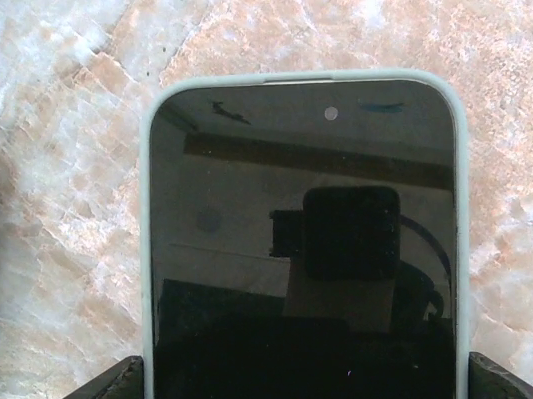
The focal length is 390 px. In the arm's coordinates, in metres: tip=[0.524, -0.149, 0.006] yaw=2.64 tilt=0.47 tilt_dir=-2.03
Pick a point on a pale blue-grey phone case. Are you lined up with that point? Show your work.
Pale blue-grey phone case: pixel (299, 76)
Spot straight below the gripper: (303, 376)
Error right in the image: about 0.000 m
Error up in the image: about 0.069 m
Image right, in the arm's axes = (cos(yaw), sin(yaw)) = (cos(2.64), sin(2.64)) = (-0.877, 0.481)
Image up, in the arm's axes = (-sin(yaw), cos(yaw)) = (-0.481, -0.877)
Move = error right * image right + error up * image up = 0.000 * (-0.877, 0.481) + 0.069 * (-0.481, -0.877) = (-0.033, -0.061) m
Goal = tip + move = (0.524, -0.149) + (-0.033, -0.061) = (0.491, -0.210) m
Length of the move = sqrt((-0.033)^2 + (-0.061)^2) = 0.069 m
Lined up (within 0.02 m)? 0.069 >= 0.02, so no
